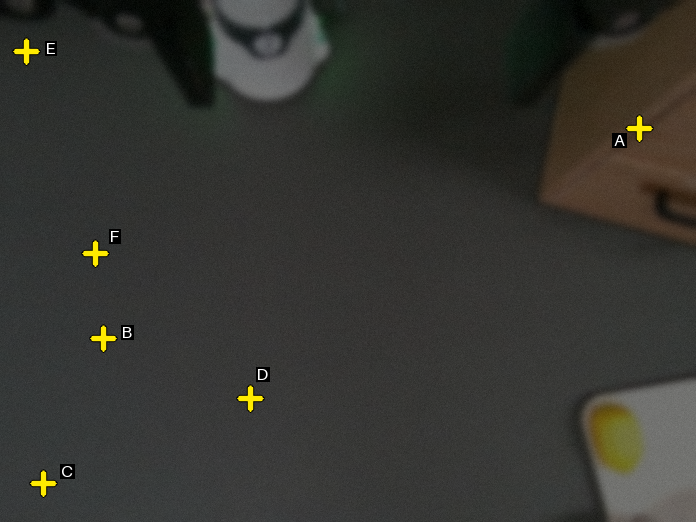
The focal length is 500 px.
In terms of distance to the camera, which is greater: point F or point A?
Point F
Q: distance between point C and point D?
11.2 inches
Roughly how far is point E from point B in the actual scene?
19.1 inches
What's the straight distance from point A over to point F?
27.5 inches
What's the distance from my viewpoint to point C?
24.4 inches
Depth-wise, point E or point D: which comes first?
Point D
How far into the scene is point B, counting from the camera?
26.3 inches
